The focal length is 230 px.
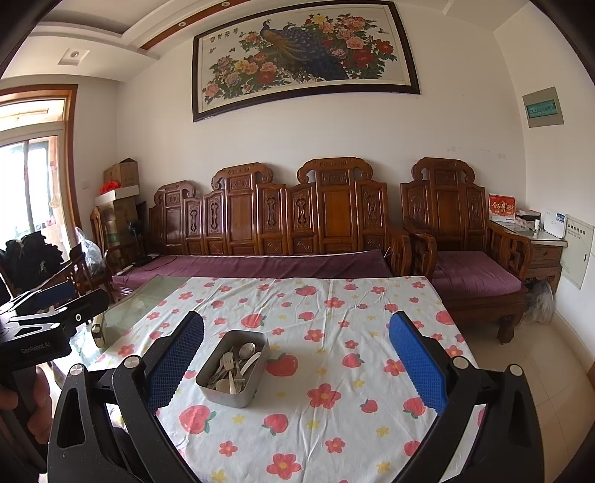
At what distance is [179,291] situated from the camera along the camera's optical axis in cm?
92.1

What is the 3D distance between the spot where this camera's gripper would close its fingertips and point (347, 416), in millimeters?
376

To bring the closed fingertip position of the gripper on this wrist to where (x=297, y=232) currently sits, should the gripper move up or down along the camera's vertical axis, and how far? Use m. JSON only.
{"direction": "up", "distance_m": 0.165}

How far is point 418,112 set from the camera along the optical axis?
4.036 ft

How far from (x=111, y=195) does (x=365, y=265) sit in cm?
217.6

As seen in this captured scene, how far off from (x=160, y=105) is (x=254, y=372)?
93.54 inches

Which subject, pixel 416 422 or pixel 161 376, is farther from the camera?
pixel 416 422

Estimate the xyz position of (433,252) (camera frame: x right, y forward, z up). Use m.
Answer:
(0.602, 0.880, -0.008)

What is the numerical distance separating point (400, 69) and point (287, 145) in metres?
1.052

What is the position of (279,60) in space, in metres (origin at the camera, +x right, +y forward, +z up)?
(-0.127, 1.285, 1.438)

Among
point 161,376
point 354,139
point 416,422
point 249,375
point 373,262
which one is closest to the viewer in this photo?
point 161,376

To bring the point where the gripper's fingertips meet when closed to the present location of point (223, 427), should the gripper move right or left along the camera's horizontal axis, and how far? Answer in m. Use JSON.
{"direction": "left", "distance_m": 0.145}

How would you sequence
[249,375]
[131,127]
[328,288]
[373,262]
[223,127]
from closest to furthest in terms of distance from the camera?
[249,375], [328,288], [373,262], [223,127], [131,127]

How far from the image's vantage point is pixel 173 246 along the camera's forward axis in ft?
6.064

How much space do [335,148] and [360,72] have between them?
2.064ft

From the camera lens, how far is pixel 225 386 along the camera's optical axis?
41.9 centimetres

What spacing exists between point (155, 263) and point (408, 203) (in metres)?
1.991

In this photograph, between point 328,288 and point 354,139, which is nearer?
point 328,288

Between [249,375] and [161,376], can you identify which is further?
[249,375]

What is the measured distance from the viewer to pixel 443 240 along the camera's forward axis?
133.8 centimetres

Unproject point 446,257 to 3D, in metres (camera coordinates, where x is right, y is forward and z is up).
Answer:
(0.929, 1.197, -0.041)

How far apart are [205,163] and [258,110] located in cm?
61.4

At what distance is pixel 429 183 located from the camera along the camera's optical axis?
4.350 feet

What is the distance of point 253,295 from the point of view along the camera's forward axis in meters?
0.857

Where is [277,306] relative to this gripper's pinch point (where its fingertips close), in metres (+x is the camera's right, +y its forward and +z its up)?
(-0.067, 0.644, -0.155)

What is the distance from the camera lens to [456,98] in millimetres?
1097

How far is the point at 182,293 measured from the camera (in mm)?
910
